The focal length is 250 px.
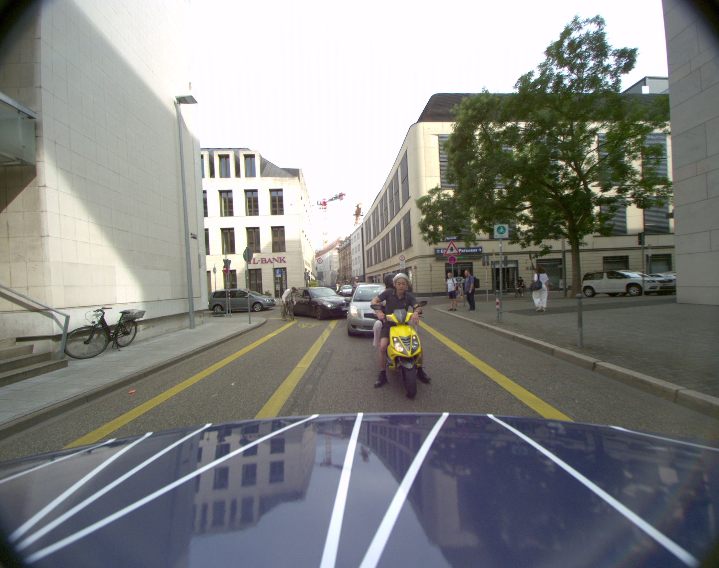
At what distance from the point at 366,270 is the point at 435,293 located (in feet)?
127

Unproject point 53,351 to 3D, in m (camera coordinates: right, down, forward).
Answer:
(-6.44, 1.36, 5.30)

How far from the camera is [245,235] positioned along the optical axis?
2446cm

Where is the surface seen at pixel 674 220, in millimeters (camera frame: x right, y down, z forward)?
(10890, -2283, 8766)

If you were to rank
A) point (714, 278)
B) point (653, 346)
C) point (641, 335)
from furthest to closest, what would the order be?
1. point (714, 278)
2. point (641, 335)
3. point (653, 346)

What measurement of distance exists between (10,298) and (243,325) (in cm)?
637

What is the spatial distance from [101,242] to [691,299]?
17773 mm

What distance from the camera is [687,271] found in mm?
8537

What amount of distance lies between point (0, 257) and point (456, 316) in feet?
42.3

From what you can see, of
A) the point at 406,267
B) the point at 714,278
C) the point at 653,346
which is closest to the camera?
the point at 653,346

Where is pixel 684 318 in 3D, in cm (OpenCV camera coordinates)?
(905, 89, 707)

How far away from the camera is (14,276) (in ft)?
16.6

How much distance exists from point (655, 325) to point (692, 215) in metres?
5.02

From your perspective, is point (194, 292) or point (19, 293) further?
point (194, 292)

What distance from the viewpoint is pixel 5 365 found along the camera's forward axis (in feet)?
15.0

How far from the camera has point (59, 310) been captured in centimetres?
531

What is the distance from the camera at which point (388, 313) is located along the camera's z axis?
156 inches

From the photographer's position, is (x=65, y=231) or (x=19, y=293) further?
(x=65, y=231)

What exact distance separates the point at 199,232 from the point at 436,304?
552 inches

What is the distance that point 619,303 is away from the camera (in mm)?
11039

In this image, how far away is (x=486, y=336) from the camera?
24.5ft

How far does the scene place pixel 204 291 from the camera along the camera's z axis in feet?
35.5

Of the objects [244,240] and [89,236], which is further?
[244,240]
